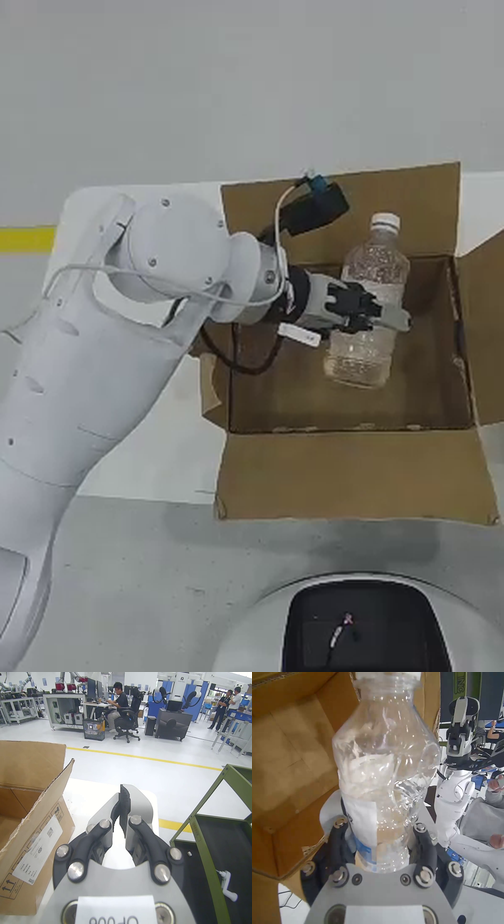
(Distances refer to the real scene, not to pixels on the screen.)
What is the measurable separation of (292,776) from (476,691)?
3.531 feet

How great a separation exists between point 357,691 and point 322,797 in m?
0.268

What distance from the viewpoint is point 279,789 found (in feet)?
0.888

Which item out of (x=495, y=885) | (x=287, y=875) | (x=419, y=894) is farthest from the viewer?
(x=495, y=885)

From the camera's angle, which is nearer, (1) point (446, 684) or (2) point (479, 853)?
(2) point (479, 853)

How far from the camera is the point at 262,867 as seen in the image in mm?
171

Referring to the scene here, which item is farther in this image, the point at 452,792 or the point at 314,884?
the point at 452,792

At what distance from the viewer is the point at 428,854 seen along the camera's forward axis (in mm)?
71

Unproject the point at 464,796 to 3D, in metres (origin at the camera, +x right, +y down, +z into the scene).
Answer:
(0.274, -0.006, 0.344)

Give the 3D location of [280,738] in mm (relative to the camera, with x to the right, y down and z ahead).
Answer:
(-214, -132, 243)

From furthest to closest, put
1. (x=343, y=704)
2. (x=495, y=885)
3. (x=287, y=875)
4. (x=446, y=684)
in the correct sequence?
(x=446, y=684) > (x=495, y=885) > (x=343, y=704) > (x=287, y=875)

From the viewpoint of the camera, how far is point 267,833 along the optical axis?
0.271 metres

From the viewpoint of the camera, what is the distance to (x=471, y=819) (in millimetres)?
724

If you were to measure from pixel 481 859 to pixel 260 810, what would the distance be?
0.697m

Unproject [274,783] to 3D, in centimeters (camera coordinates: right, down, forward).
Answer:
(-24.2, -3.3, 26.2)

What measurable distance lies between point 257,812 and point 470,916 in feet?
1.955

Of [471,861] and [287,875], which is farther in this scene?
[471,861]

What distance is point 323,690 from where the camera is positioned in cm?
22.5

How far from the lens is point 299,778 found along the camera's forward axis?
0.962ft

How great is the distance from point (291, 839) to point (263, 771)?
0.162 metres

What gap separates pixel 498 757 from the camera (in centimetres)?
20.6

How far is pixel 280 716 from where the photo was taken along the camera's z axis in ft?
0.749

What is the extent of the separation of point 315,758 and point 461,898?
22.65 inches
